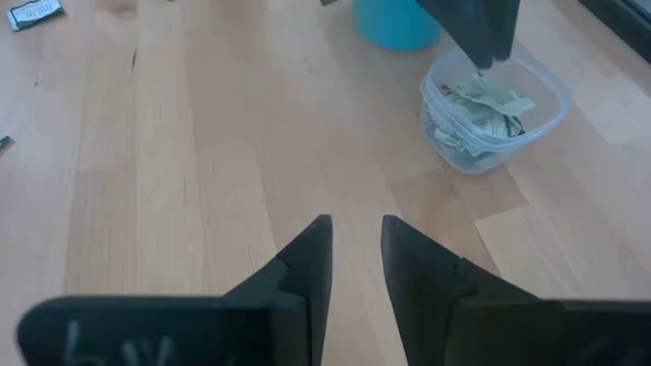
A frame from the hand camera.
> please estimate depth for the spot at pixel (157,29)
Approx. 13.7 in
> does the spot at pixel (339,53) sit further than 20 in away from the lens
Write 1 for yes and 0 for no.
0
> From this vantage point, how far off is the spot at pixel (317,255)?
Approx. 3.0 in
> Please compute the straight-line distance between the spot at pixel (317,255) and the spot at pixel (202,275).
Approx. 6.6 in
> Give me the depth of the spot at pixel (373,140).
Approx. 10.7 in
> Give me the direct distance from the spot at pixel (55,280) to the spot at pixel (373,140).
Approx. 9.7 in
